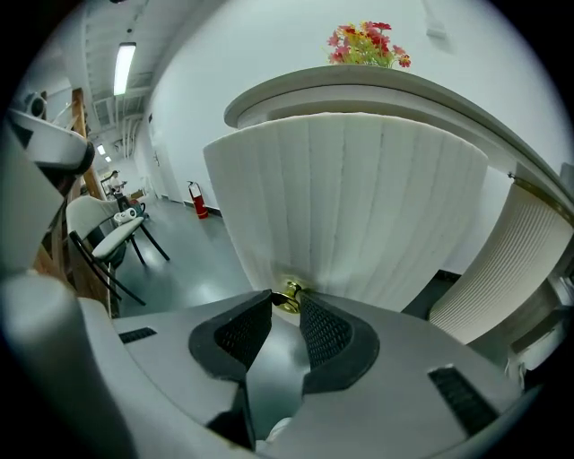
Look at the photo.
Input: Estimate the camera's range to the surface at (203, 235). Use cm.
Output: About 125.2cm
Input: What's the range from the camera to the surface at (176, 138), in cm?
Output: About 128.6cm
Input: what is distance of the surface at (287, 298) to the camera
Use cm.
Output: About 10.7cm
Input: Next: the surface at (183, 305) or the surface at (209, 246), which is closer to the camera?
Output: The surface at (183, 305)
